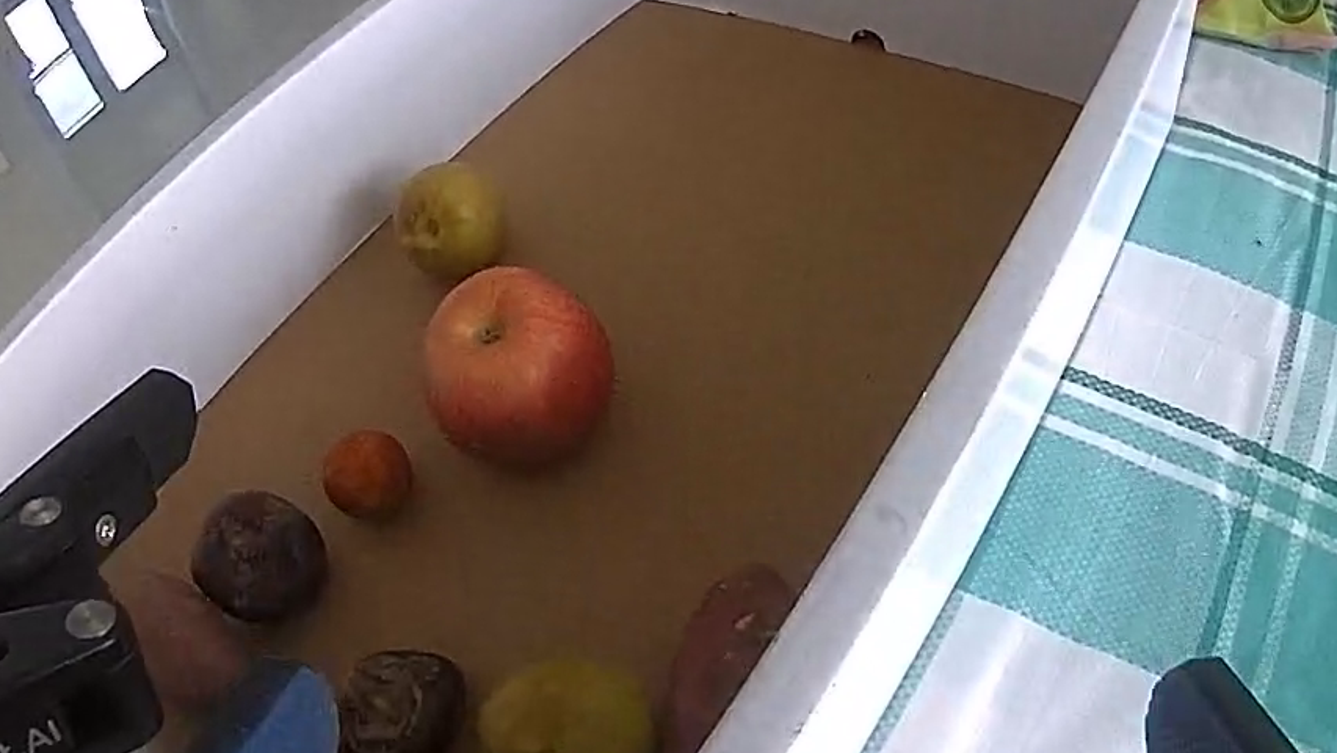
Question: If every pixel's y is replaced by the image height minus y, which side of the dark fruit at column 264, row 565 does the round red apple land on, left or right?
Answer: Right

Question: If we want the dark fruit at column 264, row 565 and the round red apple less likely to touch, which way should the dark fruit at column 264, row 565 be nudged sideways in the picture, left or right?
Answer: Left

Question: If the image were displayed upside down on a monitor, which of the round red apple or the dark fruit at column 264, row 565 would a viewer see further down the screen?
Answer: The round red apple

